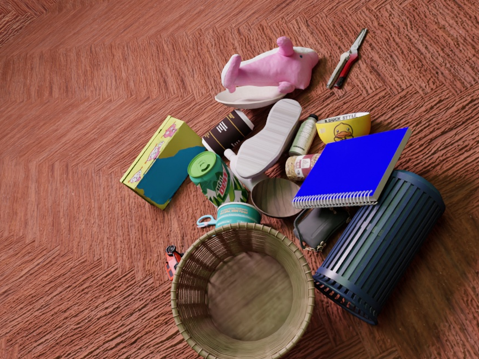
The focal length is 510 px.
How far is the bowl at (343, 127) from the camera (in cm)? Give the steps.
Edges: (317, 132), (370, 120)
Real span ≈ 11.8 cm
Span in the image = √((370 - 317)² + (132 - 120)²) = 54 px
Distance from the camera = focal length × real span / span in the image = 510 × 11.8 / 54 = 111.4 cm
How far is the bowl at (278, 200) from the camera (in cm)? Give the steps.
Edges: (250, 193), (296, 193)
Real span ≈ 10.0 cm
Span in the image = 296 - 250 = 46 px
Distance from the camera = focal length × real span / span in the image = 510 × 10.0 / 46 = 110.9 cm
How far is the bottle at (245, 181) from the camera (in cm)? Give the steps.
Edges: (225, 149), (257, 183)
Real span ≈ 11.1 cm
Span in the image = √((257 - 225)² + (183 - 149)²) = 47 px
Distance from the camera = focal length × real span / span in the image = 510 × 11.1 / 47 = 120.4 cm
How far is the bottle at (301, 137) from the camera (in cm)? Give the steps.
Edges: (314, 114), (296, 155)
Real span ≈ 10.5 cm
Span in the image = √((314 - 296)² + (155 - 114)²) = 45 px
Distance from the camera = focal length × real span / span in the image = 510 × 10.5 / 45 = 119.0 cm
